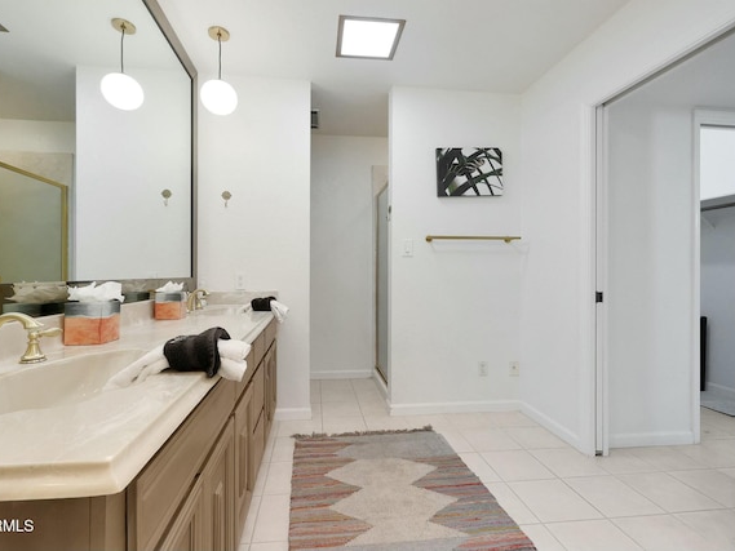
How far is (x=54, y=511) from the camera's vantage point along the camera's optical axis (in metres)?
0.43

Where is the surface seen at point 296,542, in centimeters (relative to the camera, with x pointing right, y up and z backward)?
(-27, -100, -130)

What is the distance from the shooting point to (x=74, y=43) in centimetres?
116

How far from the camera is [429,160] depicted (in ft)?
8.53

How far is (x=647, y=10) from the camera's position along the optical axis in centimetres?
171

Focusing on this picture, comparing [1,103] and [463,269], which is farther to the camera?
[463,269]

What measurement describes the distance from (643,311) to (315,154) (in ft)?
9.47

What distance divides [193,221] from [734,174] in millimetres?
3893

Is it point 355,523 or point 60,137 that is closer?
point 60,137

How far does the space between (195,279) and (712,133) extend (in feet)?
12.8

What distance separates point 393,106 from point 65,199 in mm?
2114

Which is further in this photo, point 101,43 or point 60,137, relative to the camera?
point 101,43

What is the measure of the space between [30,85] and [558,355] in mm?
2767

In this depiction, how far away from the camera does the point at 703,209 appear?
2.85 meters

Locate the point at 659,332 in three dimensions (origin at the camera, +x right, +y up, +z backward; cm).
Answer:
(173, -34, -216)

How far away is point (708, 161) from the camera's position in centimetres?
275

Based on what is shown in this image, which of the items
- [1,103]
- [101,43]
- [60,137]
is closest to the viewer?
[1,103]

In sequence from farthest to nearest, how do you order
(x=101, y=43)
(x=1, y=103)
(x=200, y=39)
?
1. (x=200, y=39)
2. (x=101, y=43)
3. (x=1, y=103)

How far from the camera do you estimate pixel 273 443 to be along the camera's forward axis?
2.10 meters

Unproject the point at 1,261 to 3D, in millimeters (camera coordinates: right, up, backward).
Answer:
(-972, 38, -892)

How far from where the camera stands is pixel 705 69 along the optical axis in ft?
6.44

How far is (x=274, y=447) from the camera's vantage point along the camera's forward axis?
2047 mm

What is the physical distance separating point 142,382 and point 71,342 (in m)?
0.57
